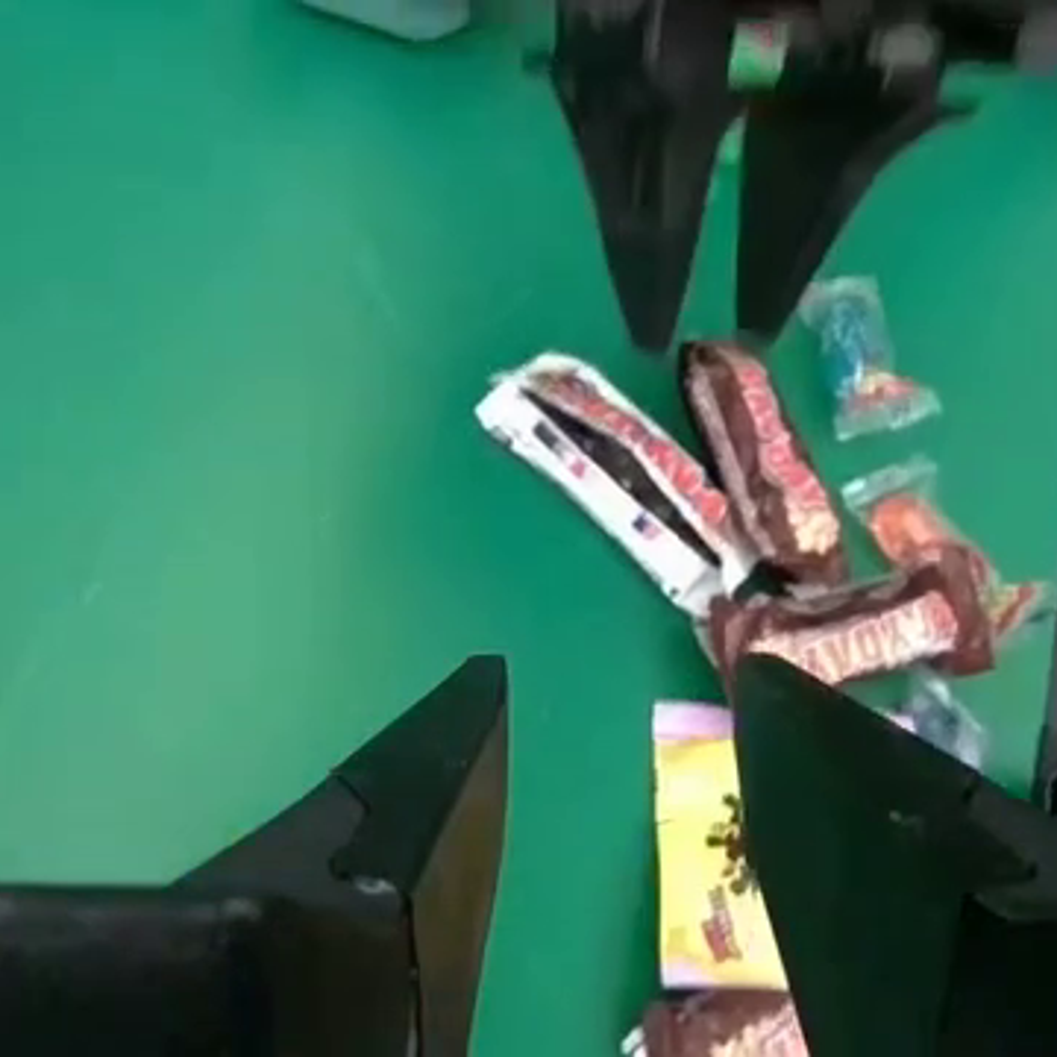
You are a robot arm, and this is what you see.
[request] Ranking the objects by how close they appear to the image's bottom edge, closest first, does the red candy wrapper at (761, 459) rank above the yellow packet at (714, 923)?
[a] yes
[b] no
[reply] [b]
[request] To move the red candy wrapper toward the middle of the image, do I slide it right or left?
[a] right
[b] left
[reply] [b]
